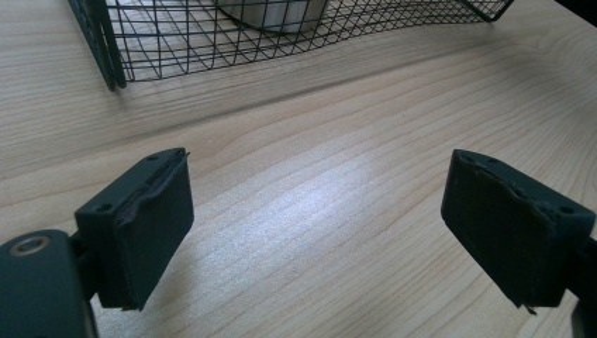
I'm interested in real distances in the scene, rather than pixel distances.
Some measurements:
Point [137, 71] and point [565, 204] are 19 cm apart.
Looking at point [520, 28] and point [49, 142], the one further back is point [520, 28].
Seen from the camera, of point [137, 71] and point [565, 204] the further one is point [137, 71].
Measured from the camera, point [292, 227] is 14 cm away.
